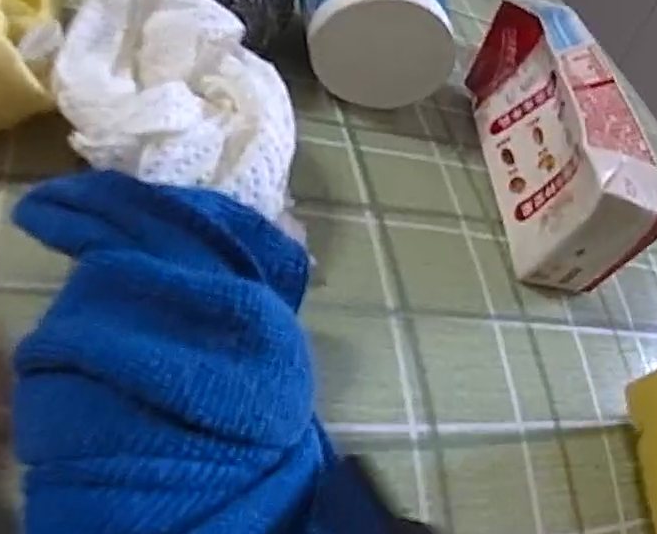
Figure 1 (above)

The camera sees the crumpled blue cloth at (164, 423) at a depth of 3.5 inches.
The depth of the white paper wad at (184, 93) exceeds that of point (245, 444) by 2.0 inches.
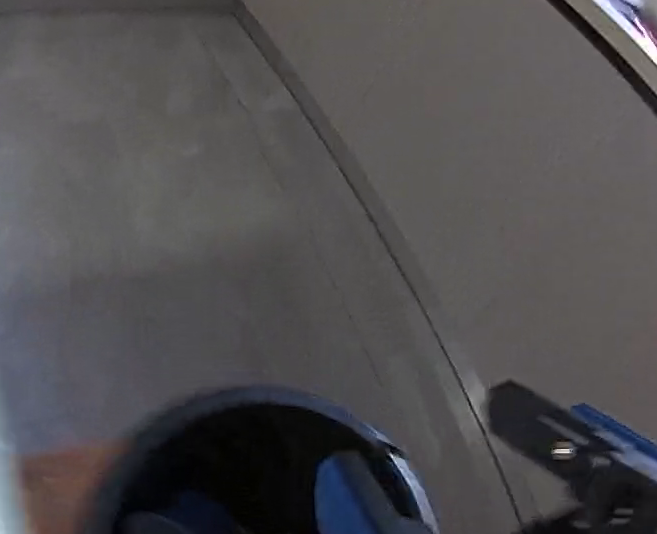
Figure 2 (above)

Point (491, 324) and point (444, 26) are 23.9 inches apart.
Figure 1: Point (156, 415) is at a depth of 3.5 inches.
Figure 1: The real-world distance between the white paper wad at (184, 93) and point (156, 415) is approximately 3.4 inches.
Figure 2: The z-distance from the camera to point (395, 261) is 58.6 inches.
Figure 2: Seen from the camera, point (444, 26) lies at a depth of 46.7 inches.
